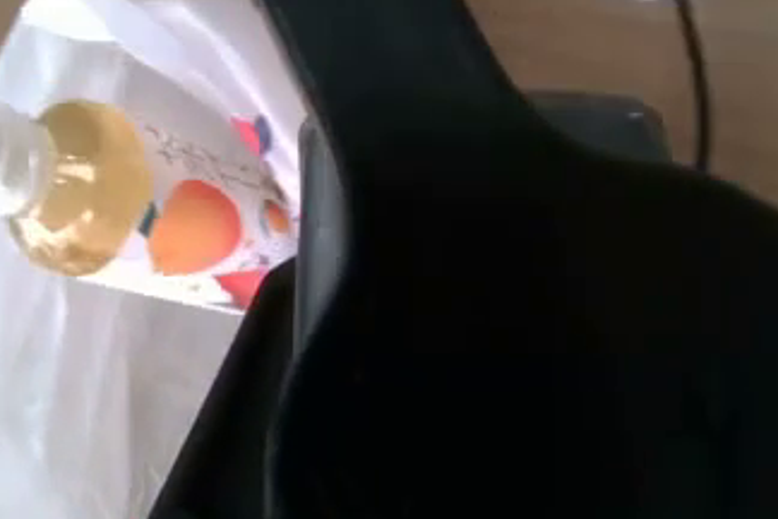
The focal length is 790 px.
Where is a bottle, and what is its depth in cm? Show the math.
Pixel: (126, 205)
Edge pixels: (89, 277), (129, 116)
Size in pixels = √((129 - 89)² + (277 - 116)²) = 166 px
Actual size ≈ 6.1 cm
Depth = focal length · actual size / size in pixels = 790 · 6.1 / 166 = 29.0 cm
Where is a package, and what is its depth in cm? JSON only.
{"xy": [78, 364], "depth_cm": 42.3}
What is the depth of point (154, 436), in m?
0.437
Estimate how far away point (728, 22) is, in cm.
30.6
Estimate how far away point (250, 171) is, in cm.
33.4
